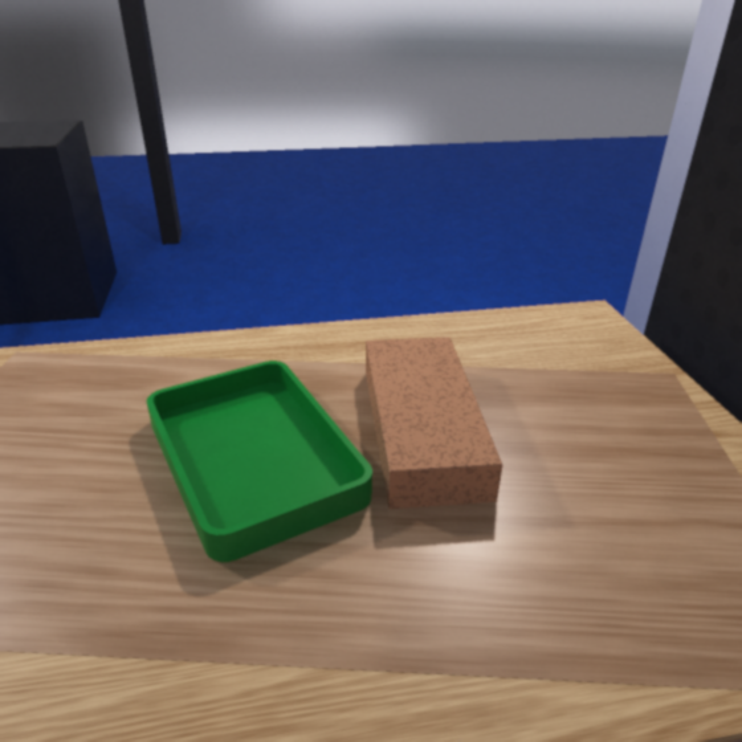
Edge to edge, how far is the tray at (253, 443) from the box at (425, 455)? approx. 1.1 cm
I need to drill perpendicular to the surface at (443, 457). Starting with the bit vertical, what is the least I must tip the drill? approx. 0 degrees
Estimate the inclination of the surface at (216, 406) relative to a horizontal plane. approx. 0 degrees
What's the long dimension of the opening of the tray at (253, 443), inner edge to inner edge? approx. 18.4 cm
